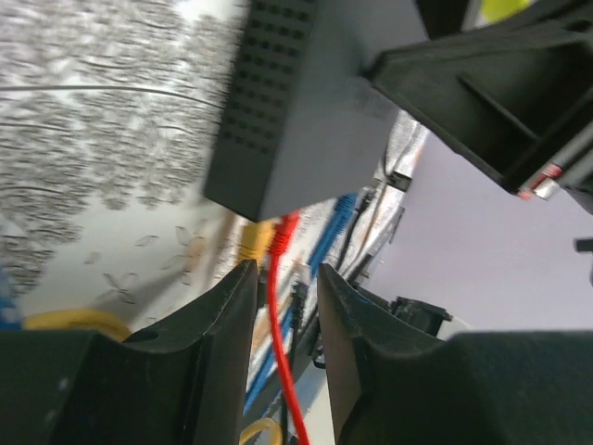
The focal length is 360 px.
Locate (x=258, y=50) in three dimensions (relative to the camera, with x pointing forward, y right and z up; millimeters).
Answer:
(112, -10, 54)

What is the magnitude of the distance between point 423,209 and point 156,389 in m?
0.72

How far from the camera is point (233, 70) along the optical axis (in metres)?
0.12

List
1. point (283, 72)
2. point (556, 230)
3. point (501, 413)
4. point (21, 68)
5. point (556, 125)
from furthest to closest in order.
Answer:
point (556, 230), point (556, 125), point (283, 72), point (21, 68), point (501, 413)

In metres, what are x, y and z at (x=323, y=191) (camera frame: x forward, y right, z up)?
(0.170, 0.016, 0.016)

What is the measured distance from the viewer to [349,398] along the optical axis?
6.3 cm

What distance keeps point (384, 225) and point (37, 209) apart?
585 millimetres

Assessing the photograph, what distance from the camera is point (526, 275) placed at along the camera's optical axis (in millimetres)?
658

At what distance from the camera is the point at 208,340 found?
0.07m

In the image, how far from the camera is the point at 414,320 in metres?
0.49

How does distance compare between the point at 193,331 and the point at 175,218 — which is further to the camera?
the point at 175,218

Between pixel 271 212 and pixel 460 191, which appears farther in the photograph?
pixel 460 191

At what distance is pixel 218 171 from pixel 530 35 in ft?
0.44

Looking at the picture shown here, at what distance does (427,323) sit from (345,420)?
1.493ft

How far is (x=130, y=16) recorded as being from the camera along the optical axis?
80 mm

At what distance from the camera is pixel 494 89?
15.5 cm

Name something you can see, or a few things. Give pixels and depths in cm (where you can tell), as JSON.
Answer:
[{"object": "yellow plug", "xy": [251, 243], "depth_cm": 15.0}, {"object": "red plug", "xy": [283, 226], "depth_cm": 17.6}, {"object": "blue plug", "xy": [343, 209], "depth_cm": 29.1}, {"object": "red cable", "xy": [274, 320]}]

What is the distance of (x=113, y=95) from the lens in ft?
0.28
